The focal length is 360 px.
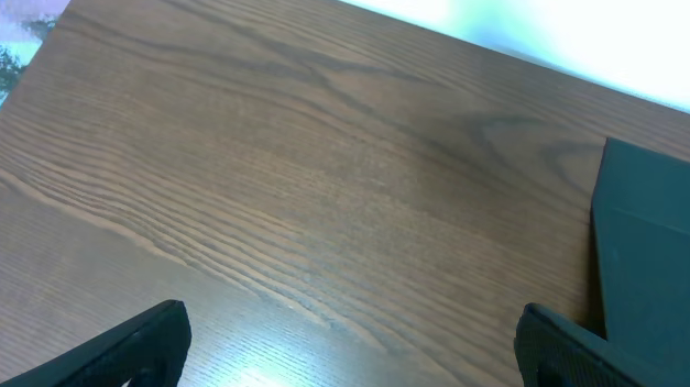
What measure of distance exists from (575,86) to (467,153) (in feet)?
0.494

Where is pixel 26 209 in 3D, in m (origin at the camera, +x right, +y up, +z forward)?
(-0.350, -0.018, 0.393)

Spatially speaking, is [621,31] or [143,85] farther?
[143,85]

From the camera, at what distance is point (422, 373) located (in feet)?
1.104

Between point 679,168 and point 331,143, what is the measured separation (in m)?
0.370

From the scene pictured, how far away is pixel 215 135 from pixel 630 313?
431 mm

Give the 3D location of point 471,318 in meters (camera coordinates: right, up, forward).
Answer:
(0.124, -0.122, 0.346)

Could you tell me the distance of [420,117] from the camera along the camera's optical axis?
39.8cm

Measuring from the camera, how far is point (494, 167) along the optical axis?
380 mm

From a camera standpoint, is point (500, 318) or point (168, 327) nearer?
point (168, 327)

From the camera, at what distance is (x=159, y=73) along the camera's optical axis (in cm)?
42.6

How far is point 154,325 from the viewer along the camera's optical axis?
80 mm

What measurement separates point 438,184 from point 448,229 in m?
0.049

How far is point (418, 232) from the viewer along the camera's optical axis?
1.206 ft

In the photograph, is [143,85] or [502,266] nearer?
[502,266]

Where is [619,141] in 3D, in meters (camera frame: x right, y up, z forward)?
(0.297, 0.057, 0.380)

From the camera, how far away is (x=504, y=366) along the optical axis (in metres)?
0.334

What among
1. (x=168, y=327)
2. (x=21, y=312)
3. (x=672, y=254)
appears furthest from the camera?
(x=21, y=312)

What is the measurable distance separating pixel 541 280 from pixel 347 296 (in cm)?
19.5

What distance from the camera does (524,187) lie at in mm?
374

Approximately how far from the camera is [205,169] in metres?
0.394

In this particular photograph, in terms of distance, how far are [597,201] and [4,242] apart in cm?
63.0

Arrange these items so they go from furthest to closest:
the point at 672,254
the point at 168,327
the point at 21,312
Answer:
the point at 21,312 → the point at 672,254 → the point at 168,327
